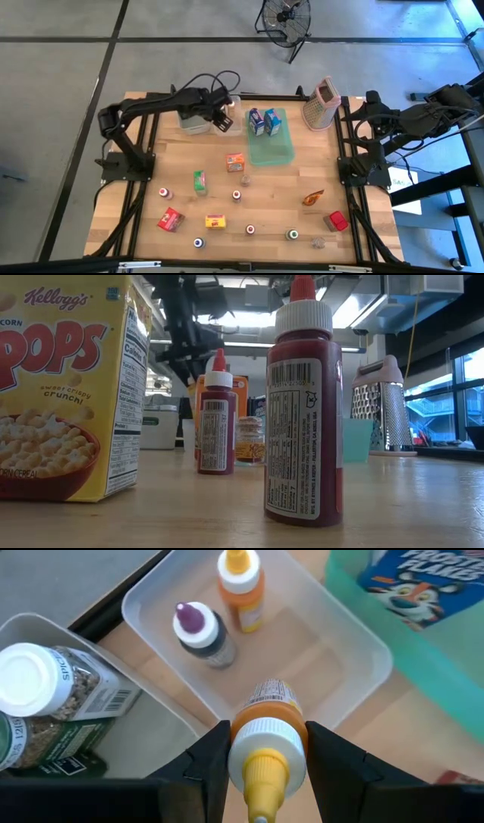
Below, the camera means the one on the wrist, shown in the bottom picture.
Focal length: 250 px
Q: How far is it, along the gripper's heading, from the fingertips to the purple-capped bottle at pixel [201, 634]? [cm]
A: 6.0
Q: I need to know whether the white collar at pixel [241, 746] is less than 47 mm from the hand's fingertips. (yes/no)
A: Yes.
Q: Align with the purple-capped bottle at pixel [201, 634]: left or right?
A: left
